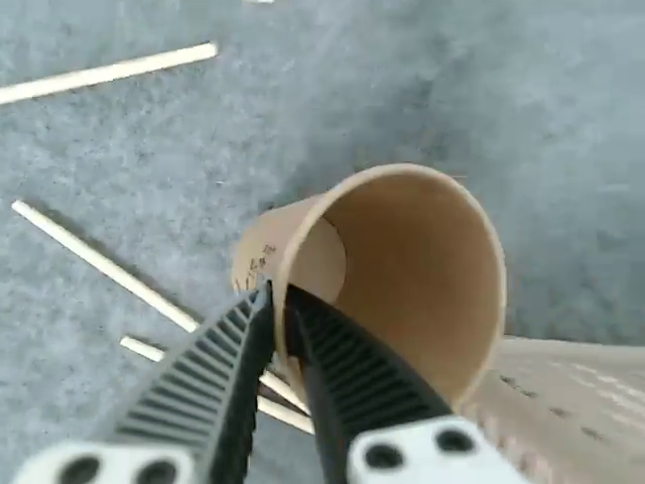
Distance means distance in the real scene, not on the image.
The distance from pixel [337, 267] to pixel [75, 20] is 14.3 cm.
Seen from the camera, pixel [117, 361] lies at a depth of 19.6 cm.
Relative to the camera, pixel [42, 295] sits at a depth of 18.9 cm.
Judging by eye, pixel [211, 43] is 17.8 cm from the camera.
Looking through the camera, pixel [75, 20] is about 17.4 cm away.
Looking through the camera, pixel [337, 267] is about 20.5 cm away.
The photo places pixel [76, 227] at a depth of 18.5 cm.
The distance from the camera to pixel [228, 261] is 19.3 cm.
